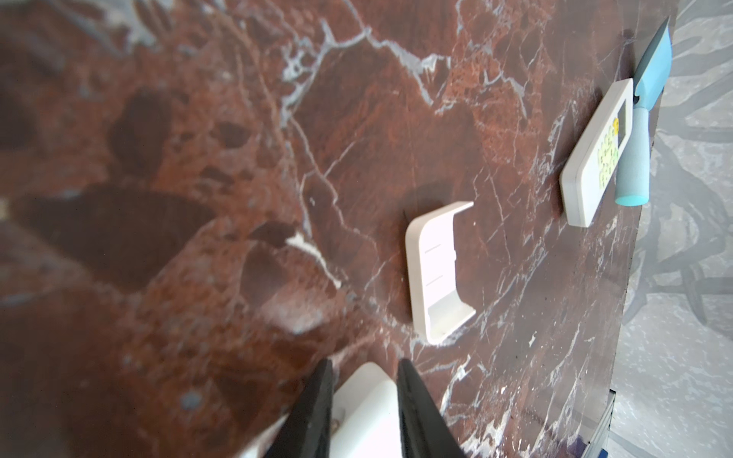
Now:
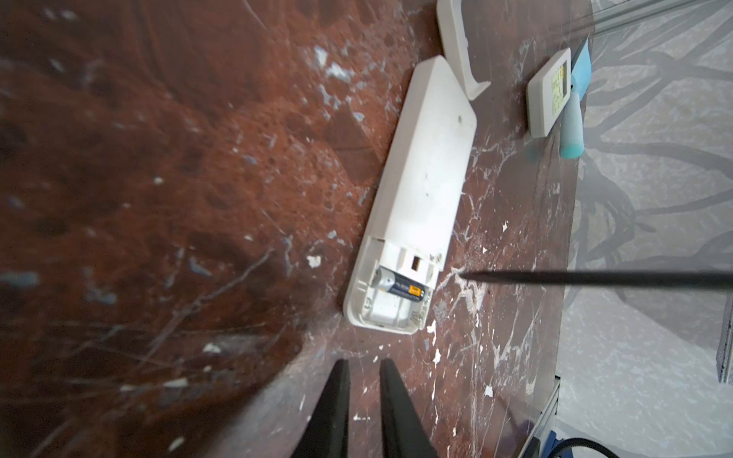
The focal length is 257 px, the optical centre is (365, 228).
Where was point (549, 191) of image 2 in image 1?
[600, 239]
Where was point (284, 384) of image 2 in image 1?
out of view
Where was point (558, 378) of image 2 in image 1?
[613, 392]
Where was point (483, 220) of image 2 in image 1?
[500, 366]
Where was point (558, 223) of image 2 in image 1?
[614, 257]
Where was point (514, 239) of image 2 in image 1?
[547, 338]
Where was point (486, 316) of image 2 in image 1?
[509, 440]
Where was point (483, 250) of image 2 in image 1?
[502, 390]
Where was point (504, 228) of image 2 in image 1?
[531, 342]
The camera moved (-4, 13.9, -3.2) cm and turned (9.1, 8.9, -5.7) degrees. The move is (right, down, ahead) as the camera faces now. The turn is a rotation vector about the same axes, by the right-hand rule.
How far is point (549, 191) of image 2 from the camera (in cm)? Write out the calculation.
In image 1: (600, 239)
Lens distortion: small
With the camera's turn undone = (600, 239) rotated by (-9.1, -8.9, 5.7) degrees = (536, 296)
Disparity in y = 296 - 191 = 105 px
Pixels from centre = 296 - 228 = 68 px
Depth = (focal length * move down - pixels from centre * move ahead) / disparity = (257 * 13.9 - 68 * (-3.2)) / 105 = (3572.3 - (-217.6)) / 105 = 3789.9 / 105 = 36.1 cm
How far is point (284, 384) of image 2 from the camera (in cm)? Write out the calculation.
In image 1: out of view, so can't triangulate
Depth ~ 9.8 cm
